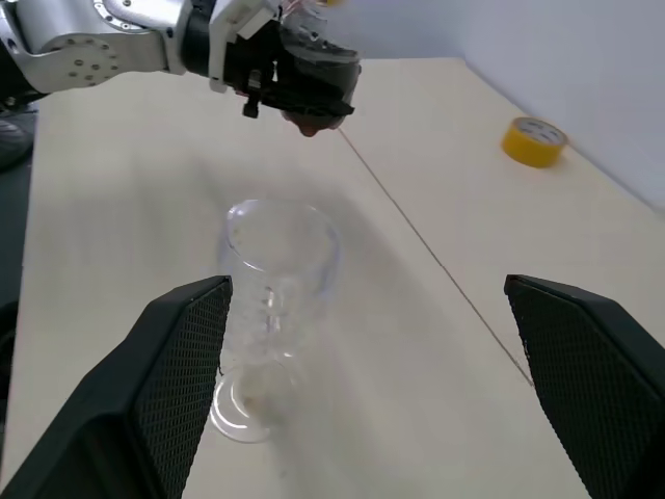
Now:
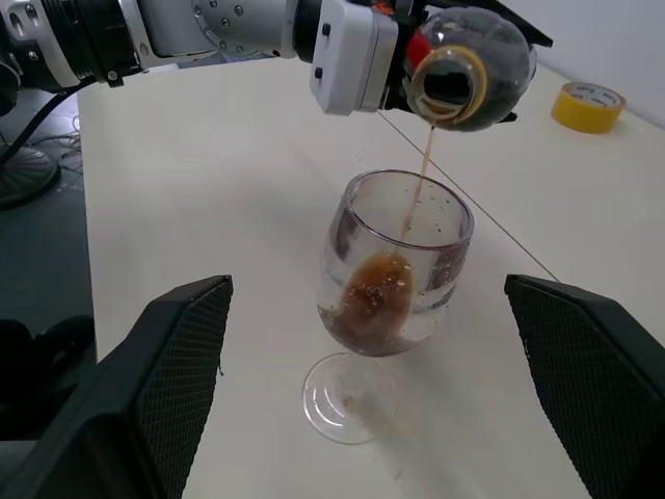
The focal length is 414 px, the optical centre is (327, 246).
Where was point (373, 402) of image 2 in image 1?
[273, 405]
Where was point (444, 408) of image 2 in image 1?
[338, 415]
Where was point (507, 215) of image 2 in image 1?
[438, 239]
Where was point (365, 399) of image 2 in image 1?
[266, 401]
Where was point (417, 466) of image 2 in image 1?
[302, 466]
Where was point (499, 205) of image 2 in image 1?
[432, 228]
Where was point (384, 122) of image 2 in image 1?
[340, 137]
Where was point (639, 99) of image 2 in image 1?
[584, 139]
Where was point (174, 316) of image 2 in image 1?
on the gripper
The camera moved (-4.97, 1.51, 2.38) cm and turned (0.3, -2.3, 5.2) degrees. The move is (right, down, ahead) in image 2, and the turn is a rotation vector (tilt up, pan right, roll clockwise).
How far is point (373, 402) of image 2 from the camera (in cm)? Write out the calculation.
Same point in image 1: (273, 405)
Lens distortion: small
Corrected for the turn = (273, 405) rotated by (-0.3, 2.3, -5.2) degrees = (304, 410)
Disparity in x = 304 − 373 = -69 px
Pixels from centre = 304 − 327 = -23 px
Depth = (focal length × move right − pixels from centre × move ahead) ÷ disparity = (414 × (-4.97) − (-23) × 2.38) ÷ (-69) = (-2057.58 − (-54.74)) ÷ (-69) = -2002.84 ÷ (-69) = 29.0 cm
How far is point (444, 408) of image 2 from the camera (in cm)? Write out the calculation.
Same point in image 1: (338, 415)
Lens distortion: small
Corrected for the turn = (338, 415) rotated by (-0.3, 2.3, -5.2) degrees = (370, 416)
Disparity in x = 370 − 444 = -74 px
Pixels from centre = 370 − 327 = 43 px
Depth = (focal length × move right − pixels from centre × move ahead) ÷ disparity = (414 × (-4.97) − 43 × 2.38) ÷ (-74) = (-2057.58 − 102.34) ÷ (-74) = -2159.92 ÷ (-74) = 29.2 cm
